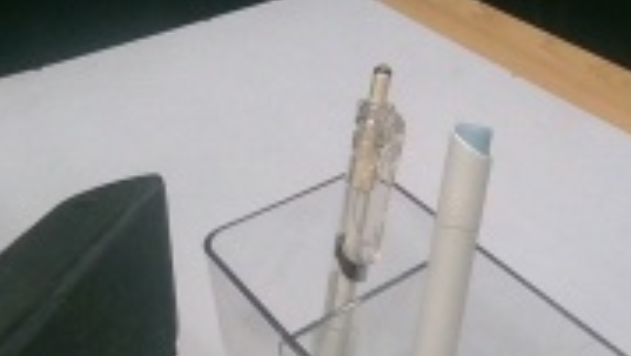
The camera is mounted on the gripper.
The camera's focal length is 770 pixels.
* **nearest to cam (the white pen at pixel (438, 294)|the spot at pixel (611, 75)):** The white pen at pixel (438, 294).
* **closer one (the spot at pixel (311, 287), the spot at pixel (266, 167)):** The spot at pixel (311, 287).
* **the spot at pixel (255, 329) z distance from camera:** 20.7 cm.
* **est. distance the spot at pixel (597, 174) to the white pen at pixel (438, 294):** 23.8 cm.
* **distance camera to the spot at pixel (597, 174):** 40.9 cm.
